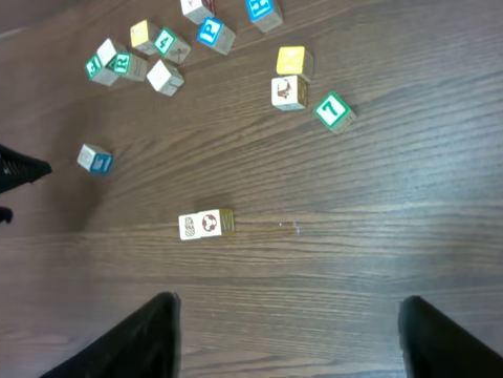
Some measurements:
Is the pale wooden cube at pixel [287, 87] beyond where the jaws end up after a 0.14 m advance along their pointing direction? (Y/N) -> Y.
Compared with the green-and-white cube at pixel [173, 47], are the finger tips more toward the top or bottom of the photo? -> Bottom.
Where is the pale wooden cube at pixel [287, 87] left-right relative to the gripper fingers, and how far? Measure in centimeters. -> Left: 1.5 cm.
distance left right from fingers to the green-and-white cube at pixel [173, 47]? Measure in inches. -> Left: 6.6 in.
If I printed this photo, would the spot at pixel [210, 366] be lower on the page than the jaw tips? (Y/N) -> Y.
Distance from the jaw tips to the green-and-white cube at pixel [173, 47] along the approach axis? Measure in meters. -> 0.401 m.
